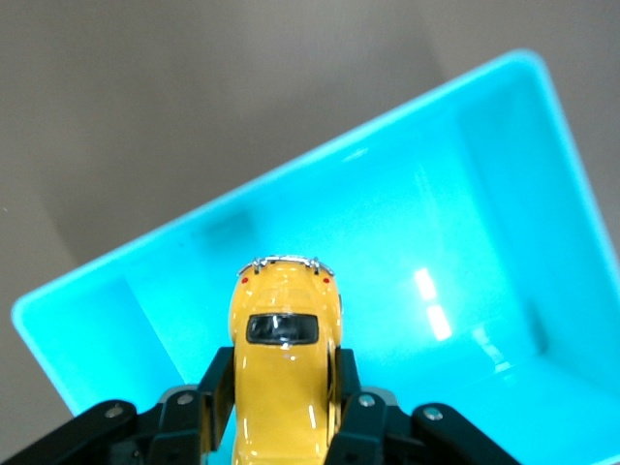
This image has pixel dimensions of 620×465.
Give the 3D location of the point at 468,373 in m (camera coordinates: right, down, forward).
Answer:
(0.134, 0.120, 0.319)

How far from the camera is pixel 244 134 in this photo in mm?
291

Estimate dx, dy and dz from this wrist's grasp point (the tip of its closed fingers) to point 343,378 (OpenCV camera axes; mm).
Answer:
(22, -9, -32)

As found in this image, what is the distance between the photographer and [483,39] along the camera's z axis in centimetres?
27.7

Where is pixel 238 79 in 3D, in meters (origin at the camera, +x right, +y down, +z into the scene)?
(-0.056, -0.117, 0.284)

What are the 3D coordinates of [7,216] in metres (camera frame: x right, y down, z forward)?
(-0.251, -0.014, 0.305)

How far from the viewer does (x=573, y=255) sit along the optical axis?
224 millimetres

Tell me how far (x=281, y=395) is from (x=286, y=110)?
8.56 inches

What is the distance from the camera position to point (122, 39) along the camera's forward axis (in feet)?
0.919

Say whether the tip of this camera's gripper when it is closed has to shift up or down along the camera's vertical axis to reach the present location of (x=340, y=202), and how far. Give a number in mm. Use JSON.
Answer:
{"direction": "up", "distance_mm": 85}

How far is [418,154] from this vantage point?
29.2cm

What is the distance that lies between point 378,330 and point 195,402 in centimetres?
22.4

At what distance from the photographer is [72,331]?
0.800ft

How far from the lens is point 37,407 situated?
0.334 metres

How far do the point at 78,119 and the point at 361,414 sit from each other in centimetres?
30.3

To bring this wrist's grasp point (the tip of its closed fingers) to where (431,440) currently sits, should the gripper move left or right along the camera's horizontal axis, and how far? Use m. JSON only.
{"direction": "right", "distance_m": 0.042}

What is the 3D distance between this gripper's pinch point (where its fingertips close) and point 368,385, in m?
0.186

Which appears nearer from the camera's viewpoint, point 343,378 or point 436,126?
point 343,378

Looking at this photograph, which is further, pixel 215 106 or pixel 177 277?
pixel 177 277

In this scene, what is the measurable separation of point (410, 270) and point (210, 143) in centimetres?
19.0

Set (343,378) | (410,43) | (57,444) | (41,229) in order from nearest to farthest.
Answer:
(57,444) → (343,378) → (410,43) → (41,229)

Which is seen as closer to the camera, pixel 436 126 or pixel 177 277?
pixel 436 126

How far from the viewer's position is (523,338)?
0.315m

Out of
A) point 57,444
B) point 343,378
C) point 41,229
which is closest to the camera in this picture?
point 57,444

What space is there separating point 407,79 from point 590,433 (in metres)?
0.269

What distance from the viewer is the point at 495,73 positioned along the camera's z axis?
195 mm
